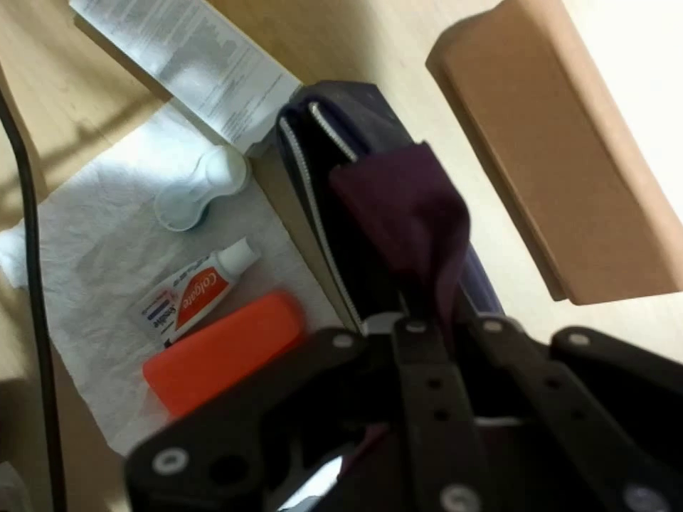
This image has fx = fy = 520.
From the lens, the toothpaste tube at pixel (196, 291) is about 32.1cm away.
In camera coordinates, the white-yellow box at pixel (196, 65) has a depth of 28.3cm.
Measured from the camera, the white tissue at pixel (97, 284) is 34.3cm away.
Given the tan triangular case at pixel (577, 171) and the red box at pixel (225, 352), the farther one from the lens is the red box.
